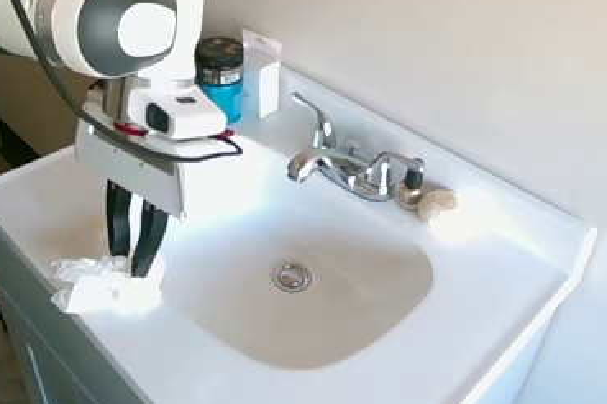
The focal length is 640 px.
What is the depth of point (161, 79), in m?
0.598
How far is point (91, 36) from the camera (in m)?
0.495
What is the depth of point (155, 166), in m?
0.616
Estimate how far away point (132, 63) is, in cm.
52.5
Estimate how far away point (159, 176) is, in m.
0.612
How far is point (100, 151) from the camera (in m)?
0.679
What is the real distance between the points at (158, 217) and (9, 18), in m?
0.238
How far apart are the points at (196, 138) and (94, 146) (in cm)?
15.0
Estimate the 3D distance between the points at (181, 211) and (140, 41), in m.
0.164
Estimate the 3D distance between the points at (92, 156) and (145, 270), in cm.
13.4
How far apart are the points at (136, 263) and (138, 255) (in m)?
0.010
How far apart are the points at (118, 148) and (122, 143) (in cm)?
0.6
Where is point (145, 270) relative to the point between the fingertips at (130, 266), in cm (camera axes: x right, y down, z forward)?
2.0, -0.1, -2.3
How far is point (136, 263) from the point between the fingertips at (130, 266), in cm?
3.2
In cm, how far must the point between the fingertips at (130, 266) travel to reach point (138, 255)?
4.0
